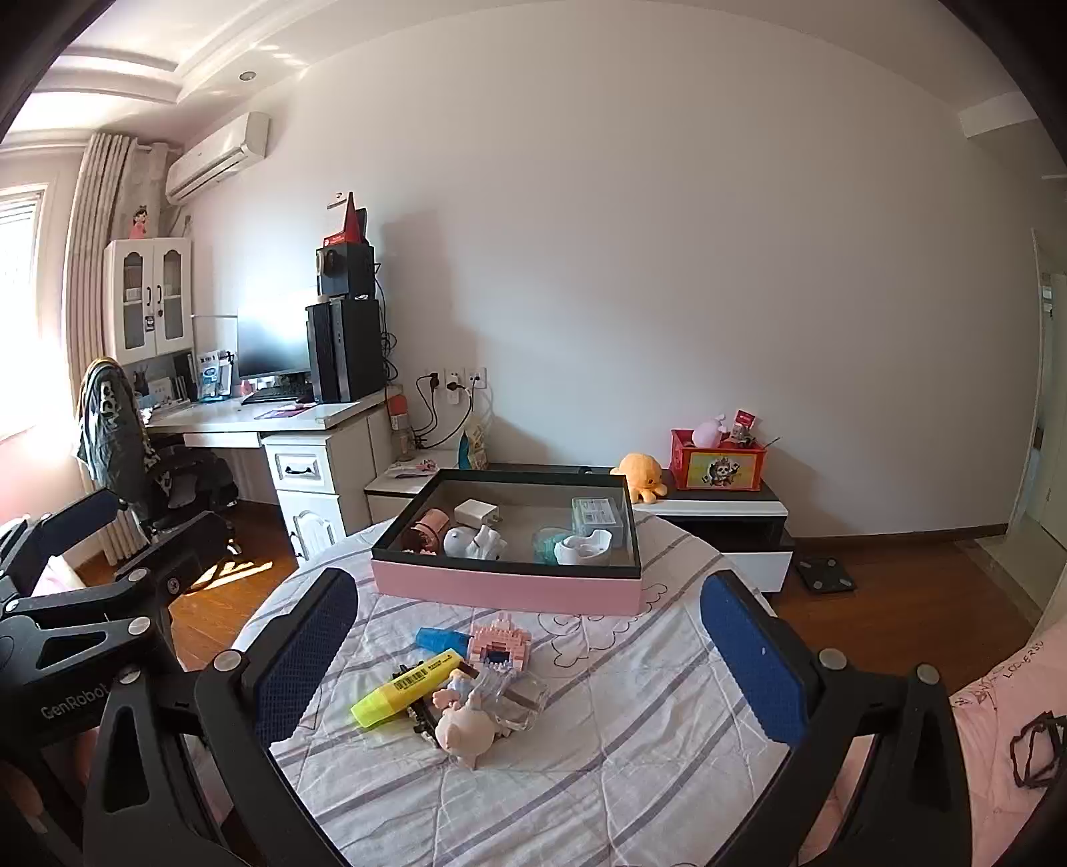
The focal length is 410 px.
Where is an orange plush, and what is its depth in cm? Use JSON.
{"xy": [639, 477], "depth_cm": 130.7}
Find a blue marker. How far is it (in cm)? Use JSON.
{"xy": [437, 638], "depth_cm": 34.2}
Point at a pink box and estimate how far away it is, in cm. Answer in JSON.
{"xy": [501, 587], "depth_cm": 39.4}
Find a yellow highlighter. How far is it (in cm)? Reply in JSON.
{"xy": [407, 687], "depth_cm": 27.4}
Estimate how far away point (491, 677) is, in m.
0.270
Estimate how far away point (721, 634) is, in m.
0.091
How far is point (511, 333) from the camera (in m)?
1.524
